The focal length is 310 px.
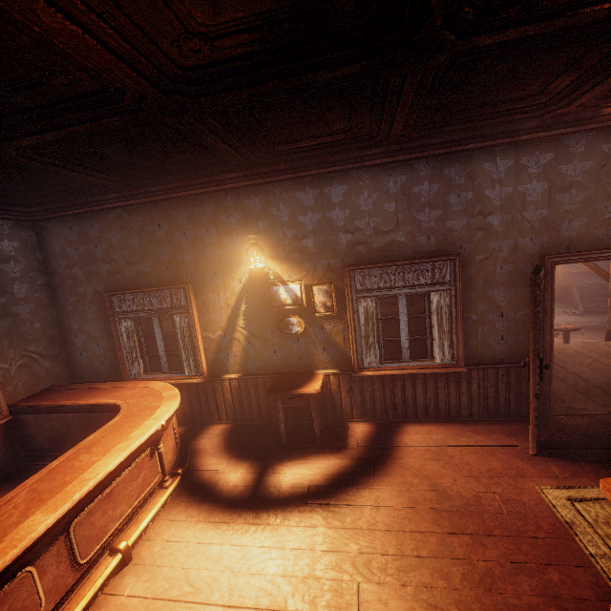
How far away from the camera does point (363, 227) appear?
432cm

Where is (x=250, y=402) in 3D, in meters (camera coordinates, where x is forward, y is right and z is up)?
(5.08, -0.91, -1.61)

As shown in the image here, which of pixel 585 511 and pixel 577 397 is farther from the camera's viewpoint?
pixel 577 397

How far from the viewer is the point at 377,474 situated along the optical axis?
3662mm

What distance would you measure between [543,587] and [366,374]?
105 inches

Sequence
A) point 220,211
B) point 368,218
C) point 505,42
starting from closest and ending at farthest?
1. point 505,42
2. point 368,218
3. point 220,211

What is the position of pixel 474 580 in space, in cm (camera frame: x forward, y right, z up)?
(242, 134, -218)

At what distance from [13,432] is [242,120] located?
555 cm

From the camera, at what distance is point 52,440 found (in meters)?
4.56

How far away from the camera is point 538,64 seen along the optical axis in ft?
7.93

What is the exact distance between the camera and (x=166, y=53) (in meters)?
1.82

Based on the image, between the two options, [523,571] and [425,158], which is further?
[425,158]

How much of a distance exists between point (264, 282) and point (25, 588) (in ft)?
12.2

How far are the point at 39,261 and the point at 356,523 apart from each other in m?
6.25

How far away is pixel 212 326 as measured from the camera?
498cm

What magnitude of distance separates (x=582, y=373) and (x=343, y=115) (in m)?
6.13

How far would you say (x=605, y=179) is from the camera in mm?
3756

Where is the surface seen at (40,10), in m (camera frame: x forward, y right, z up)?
(1.43, -1.24, 1.38)

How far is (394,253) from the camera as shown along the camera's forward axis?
4316 millimetres

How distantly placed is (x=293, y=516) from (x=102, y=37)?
410cm

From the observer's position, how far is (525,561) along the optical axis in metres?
2.52

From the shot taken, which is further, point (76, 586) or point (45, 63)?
point (76, 586)

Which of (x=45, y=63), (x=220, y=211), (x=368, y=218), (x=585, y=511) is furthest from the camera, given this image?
(x=220, y=211)
